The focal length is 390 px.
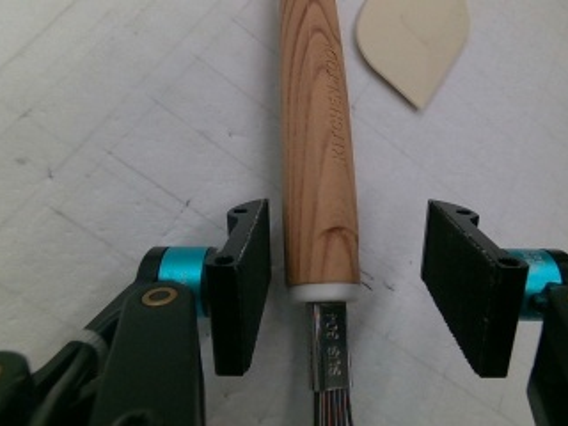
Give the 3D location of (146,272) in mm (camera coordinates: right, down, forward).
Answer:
(-25, 11, 73)

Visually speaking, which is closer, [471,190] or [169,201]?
[169,201]

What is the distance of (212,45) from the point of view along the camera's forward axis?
0.121 meters

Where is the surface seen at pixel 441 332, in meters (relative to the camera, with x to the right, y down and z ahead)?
(0.052, 0.039, 0.123)

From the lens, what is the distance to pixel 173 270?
73 millimetres

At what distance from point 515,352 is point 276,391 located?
0.080m

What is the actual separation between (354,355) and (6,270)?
0.299 feet

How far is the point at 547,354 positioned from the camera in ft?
0.208

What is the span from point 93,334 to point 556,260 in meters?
0.089

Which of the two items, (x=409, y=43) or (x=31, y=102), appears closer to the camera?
(x=31, y=102)

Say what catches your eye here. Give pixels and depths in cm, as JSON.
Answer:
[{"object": "whisk", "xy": [316, 178], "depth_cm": 10.0}]

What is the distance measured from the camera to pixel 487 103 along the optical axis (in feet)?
0.505

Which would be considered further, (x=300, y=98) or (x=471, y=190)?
(x=471, y=190)

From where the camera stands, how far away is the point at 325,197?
0.098 metres

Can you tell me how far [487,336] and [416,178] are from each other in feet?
0.244

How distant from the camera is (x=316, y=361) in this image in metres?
0.092

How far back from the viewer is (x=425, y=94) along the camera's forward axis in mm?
142

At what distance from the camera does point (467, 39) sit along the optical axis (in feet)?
0.520
